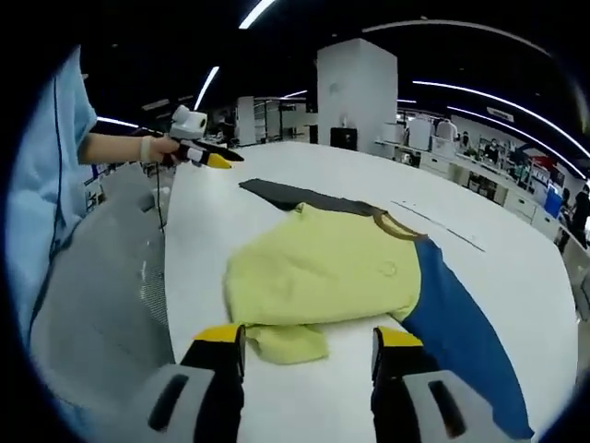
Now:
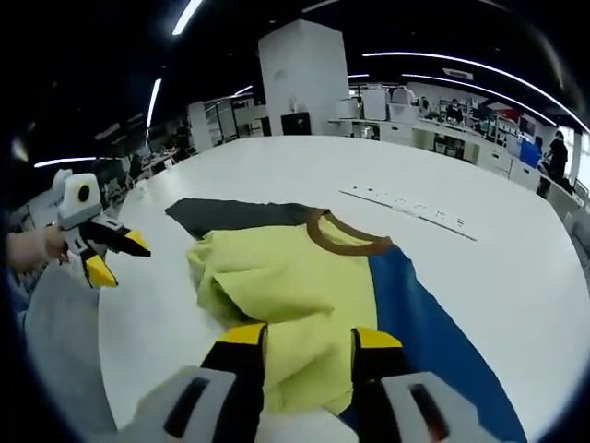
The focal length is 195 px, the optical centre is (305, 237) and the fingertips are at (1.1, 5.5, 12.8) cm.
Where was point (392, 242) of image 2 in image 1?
[429, 237]
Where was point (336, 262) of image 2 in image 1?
[394, 241]
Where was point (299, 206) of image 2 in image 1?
[366, 204]
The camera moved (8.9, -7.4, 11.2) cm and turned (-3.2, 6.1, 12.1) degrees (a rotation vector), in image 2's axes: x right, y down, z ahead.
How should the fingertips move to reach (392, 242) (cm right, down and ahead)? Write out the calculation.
In image 1: (429, 237)
Lens distortion: too large to triangulate
Depth ≈ 24.9 cm
Right of the camera ≈ 11.8 cm
Down from the camera ≈ 0.7 cm
From the fingertips = (right, down, depth) - fingertips = (11.8, 0.7, 24.9) - (1.1, 5.5, 12.8) = (10.7, -4.8, 12.1) cm
Is that point where the fingertips would close? no
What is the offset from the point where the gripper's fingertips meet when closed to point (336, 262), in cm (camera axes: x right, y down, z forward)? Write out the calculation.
In image 1: (394, 241)
Lens distortion: small
Corrected for the turn = (394, 241) rotated by (3.2, -6.1, -12.1) degrees = (368, 214)
Shift in y = 214 - 262 = -48 px
Pixels from centre = 214 - 237 = -23 px
Depth = (focal length · move down - pixels from centre · move ahead) / shift = (195 · (-7.4) - (-23) · 11.2) / (-48) = (-1443 - (-257.6)) / (-48) = -1185.4 / (-48) = 24.7 cm
Right of the camera ≈ 4.0 cm
Down from the camera ≈ 3.3 cm
From the fingertips = (right, down, depth) - fingertips = (4.0, 3.3, 24.7) - (1.1, 5.5, 12.8) = (2.9, -2.2, 11.9) cm
Is that point where the fingertips would close? no
